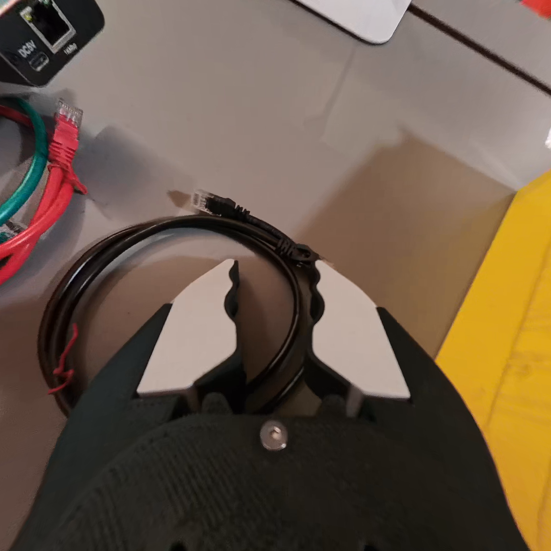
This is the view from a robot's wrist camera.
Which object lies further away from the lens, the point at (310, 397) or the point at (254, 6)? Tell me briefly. Farther: the point at (254, 6)
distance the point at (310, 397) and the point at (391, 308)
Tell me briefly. Straight line: 0.086 meters.
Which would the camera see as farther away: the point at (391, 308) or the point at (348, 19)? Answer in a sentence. That's the point at (348, 19).
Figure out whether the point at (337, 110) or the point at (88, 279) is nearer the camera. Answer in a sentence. I'd say the point at (88, 279).
